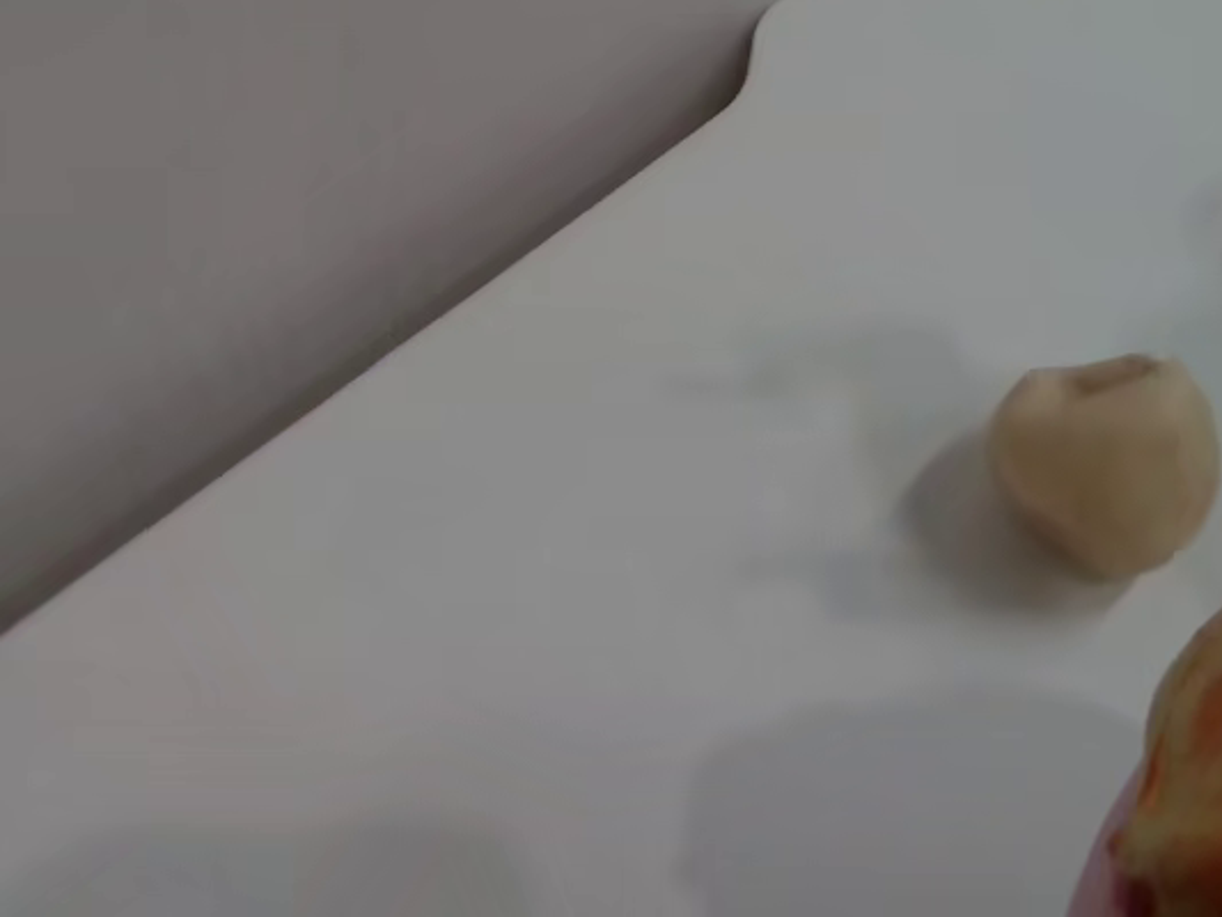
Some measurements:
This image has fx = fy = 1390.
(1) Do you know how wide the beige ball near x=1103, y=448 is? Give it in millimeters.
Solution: ~53 mm
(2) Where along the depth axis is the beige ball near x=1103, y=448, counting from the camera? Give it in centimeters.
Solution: ~33.8 cm
